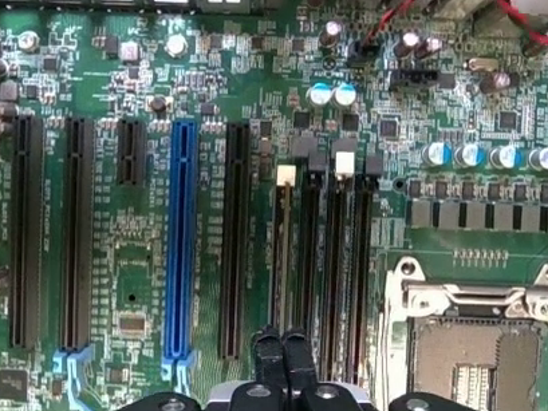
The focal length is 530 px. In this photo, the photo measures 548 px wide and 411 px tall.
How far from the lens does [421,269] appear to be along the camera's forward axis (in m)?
0.208

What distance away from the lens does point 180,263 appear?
19.7 centimetres

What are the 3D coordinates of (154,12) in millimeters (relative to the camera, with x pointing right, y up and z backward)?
(-47, 76, -203)

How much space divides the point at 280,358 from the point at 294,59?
116mm

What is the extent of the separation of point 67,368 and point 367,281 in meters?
0.117

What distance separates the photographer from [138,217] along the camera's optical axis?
203 millimetres

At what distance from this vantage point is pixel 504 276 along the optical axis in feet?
0.688

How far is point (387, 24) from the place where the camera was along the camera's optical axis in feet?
0.668

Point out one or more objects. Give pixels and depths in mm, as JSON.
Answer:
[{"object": "green motherboard", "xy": [133, 261], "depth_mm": 204}]

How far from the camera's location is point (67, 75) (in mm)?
200

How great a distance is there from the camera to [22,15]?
0.648 ft

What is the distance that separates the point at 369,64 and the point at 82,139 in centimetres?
11.2

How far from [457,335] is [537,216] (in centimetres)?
5.4

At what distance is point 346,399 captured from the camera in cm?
11.3

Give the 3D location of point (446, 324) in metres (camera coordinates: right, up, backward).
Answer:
(0.066, -0.046, -0.207)
